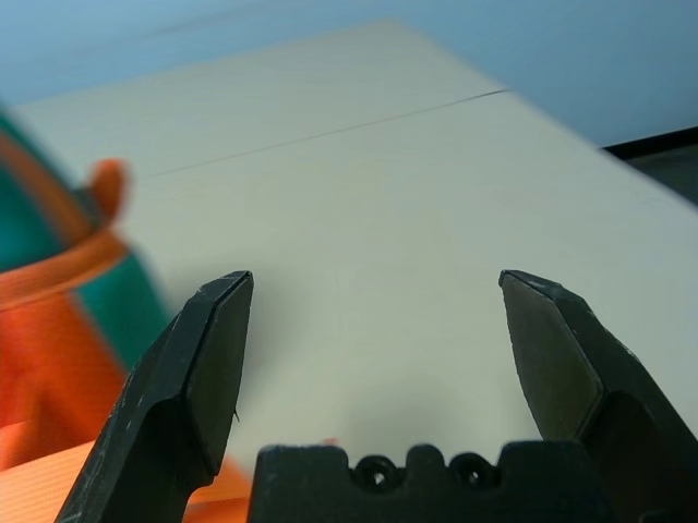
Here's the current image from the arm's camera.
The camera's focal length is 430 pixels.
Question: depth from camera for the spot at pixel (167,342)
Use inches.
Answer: 3.5 in.

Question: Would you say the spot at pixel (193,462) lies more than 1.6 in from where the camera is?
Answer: Yes.

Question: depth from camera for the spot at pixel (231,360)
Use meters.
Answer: 0.104 m.

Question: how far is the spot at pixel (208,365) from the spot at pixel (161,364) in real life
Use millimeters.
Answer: 10 mm.

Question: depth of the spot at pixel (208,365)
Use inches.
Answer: 3.5 in.

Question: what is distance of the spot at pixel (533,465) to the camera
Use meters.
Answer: 0.061 m.

